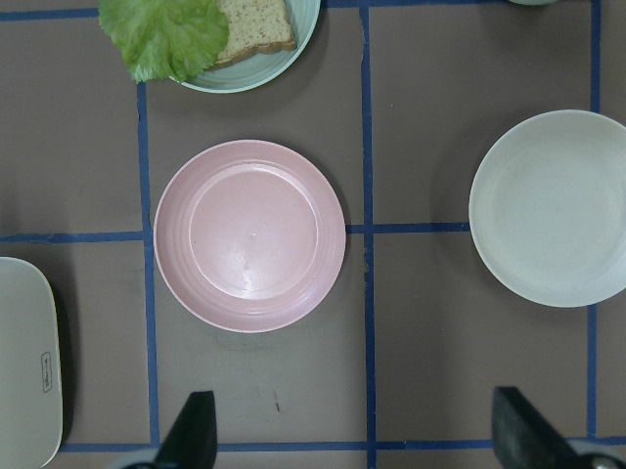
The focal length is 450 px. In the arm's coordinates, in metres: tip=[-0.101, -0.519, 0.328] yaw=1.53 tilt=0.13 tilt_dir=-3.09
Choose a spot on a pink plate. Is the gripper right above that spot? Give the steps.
Pink plate: pixel (249, 234)
Where the gripper would land: (333, 293)
Error right in the image ≈ -0.091 m
Error up in the image ≈ 0.067 m
Image right, in the arm's axes = (cos(yaw), sin(yaw)) = (cos(1.53), sin(1.53)) = (0.041, 0.999)
Image up, in the arm's axes = (-sin(yaw), cos(yaw)) = (-0.999, 0.041)
Move = error right × image right + error up × image up = -0.091 × (0.041, 0.999) + 0.067 × (-0.999, 0.041) = (-0.071, -0.088) m
Target = tip + move = (-0.101, -0.519) + (-0.071, -0.088) = (-0.172, -0.607) m
Distance to move = √((-0.071)² + (-0.088)²) = 0.113 m
Lined up (within 0.02 m)? 0.113 ≥ 0.02, so no
